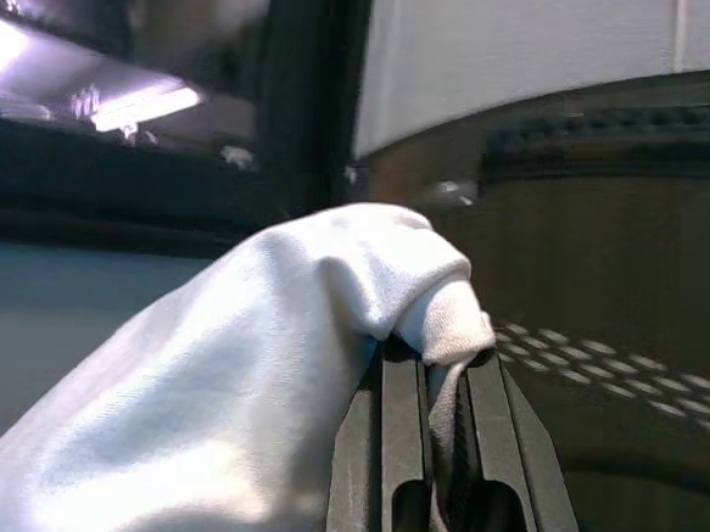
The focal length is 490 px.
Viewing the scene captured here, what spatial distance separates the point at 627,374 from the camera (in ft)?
0.82

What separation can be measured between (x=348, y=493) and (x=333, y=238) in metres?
0.04

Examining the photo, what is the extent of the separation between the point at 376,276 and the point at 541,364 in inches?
9.17

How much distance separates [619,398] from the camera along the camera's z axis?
0.26 m

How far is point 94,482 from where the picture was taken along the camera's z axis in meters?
0.09

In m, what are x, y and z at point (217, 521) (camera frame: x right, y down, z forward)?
(-0.023, 0.042, 0.082)

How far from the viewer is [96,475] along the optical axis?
0.09 m

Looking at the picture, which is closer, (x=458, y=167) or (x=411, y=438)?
(x=411, y=438)

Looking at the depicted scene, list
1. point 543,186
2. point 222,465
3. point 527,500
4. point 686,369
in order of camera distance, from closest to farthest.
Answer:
point 527,500
point 222,465
point 686,369
point 543,186

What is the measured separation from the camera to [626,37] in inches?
18.32

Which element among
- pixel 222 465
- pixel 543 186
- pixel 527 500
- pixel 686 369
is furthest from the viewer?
pixel 543 186

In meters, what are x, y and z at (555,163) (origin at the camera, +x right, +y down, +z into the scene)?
(0.115, -0.059, 0.279)

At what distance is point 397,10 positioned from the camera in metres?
0.66

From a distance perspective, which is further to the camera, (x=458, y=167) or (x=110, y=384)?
(x=458, y=167)

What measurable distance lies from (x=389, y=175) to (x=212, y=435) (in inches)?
12.34

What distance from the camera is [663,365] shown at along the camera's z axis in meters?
0.24

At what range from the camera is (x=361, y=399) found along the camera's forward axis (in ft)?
0.26

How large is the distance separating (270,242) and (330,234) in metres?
0.01

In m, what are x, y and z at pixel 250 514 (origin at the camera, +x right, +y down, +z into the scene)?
(-0.017, 0.041, 0.083)

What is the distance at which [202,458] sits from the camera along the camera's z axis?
86 millimetres

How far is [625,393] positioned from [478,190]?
14.6 cm

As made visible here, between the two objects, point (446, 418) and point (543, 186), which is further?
point (543, 186)

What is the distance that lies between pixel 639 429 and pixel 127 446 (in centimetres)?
25.2
